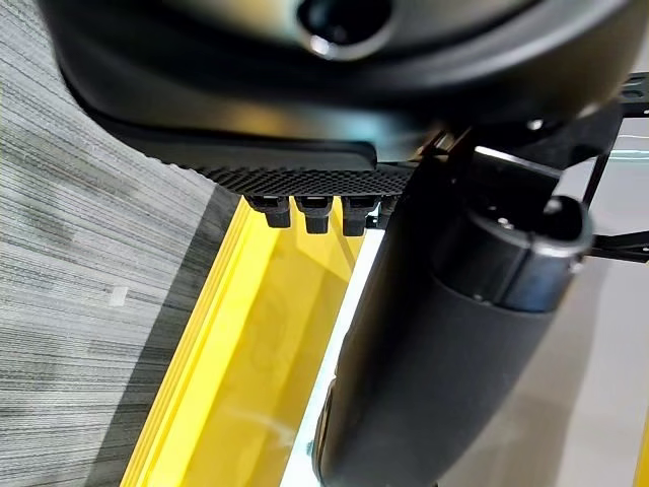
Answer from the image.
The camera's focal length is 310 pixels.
Where along the depth axis is pixel (259, 377), counting from the camera?
approximately 27.6 inches
Depth to pixel (235, 420), please.
approximately 26.4 inches
I need to know which is nearer the camera, pixel (552, 18) or pixel (5, 362).
pixel (552, 18)
Estimate the distance from the camera to pixel (43, 149).
approximately 18.6 inches
How far from the camera would you say pixel (419, 422) is?
approximately 2.8 inches
I need to know if pixel (130, 271) is closer than 10 inches to the camera. Write 1 for yes and 0 for no.
0
